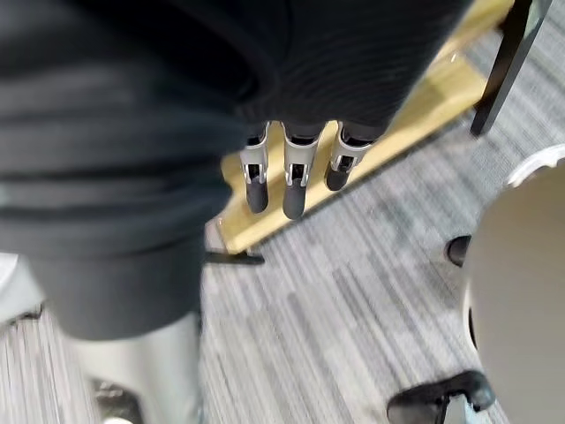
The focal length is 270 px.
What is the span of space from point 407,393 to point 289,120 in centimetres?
60.2

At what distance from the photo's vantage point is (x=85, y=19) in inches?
1.29

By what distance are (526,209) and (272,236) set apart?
1.689ft

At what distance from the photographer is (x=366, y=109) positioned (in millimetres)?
76

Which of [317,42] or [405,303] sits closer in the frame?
[317,42]

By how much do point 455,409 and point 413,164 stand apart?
449 millimetres

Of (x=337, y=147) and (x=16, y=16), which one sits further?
(x=337, y=147)

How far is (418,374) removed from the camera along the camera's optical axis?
497 mm

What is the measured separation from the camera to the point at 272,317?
0.645 m

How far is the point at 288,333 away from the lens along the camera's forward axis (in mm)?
621

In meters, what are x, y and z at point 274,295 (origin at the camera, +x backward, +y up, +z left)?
(-0.648, -0.177, 0.002)

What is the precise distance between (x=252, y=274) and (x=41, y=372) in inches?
41.38

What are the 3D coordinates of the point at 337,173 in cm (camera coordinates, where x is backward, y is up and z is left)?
(-16.1, 3.0, -3.7)

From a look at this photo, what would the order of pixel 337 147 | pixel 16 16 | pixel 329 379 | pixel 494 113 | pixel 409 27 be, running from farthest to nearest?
1. pixel 329 379
2. pixel 494 113
3. pixel 337 147
4. pixel 409 27
5. pixel 16 16

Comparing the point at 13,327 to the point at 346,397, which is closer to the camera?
the point at 346,397

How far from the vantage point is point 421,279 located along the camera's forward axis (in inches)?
20.22

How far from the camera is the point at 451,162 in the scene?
51.6 cm

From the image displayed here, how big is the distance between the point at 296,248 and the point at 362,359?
0.268 m

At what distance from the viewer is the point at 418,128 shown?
461mm

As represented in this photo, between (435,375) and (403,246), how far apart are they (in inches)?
9.49

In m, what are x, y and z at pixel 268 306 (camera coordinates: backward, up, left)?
(-0.652, -0.204, 0.018)

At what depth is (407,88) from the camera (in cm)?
7.1

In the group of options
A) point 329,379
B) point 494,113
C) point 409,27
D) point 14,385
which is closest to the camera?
point 409,27
